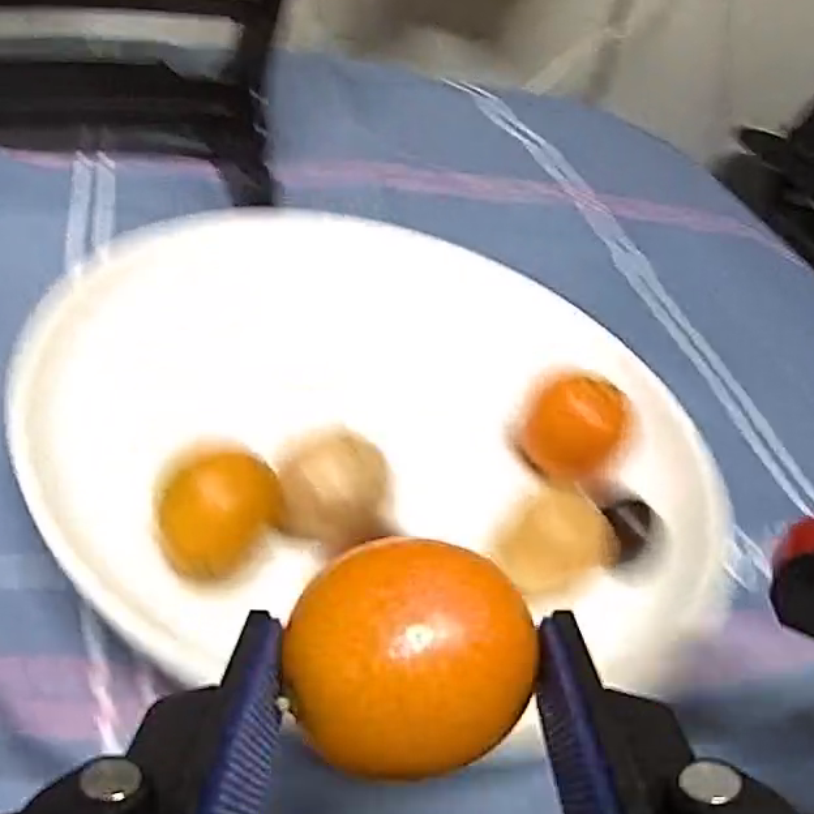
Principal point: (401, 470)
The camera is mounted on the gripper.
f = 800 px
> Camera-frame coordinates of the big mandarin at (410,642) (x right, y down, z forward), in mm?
0, 29, 105
